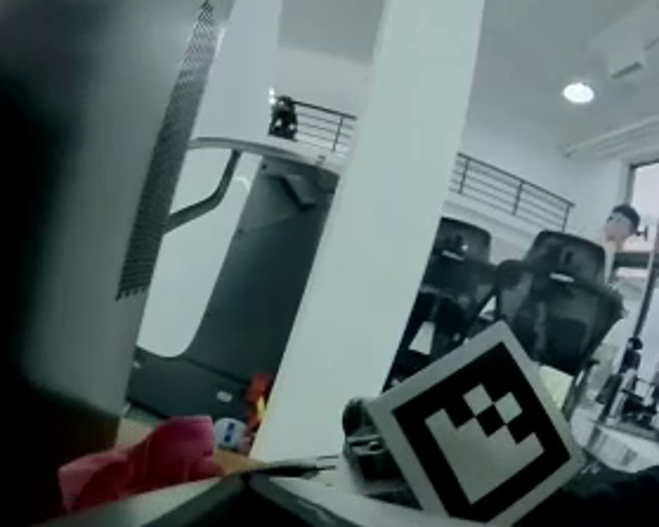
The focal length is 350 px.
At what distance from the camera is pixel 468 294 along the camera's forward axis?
182.8cm

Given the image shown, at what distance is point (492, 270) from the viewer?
5.714 feet

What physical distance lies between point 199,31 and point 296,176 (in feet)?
3.219

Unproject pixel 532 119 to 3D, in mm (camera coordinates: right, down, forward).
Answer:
(3834, -2677, 6400)

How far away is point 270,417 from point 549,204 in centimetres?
797.5

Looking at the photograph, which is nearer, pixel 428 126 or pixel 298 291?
pixel 428 126

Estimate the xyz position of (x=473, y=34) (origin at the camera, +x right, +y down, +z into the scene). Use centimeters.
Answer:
(35.4, -53.2, 78.2)

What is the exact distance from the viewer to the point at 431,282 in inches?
74.25

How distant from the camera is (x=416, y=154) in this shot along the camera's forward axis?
0.768 meters

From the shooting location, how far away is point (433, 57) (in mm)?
770

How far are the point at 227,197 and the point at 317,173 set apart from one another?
0.316m

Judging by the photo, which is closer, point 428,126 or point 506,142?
point 428,126

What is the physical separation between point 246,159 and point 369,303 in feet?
2.398

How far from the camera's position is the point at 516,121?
6509mm

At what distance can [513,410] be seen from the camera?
123 millimetres

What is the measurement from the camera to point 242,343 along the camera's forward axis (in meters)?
1.166

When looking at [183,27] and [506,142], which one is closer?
[183,27]
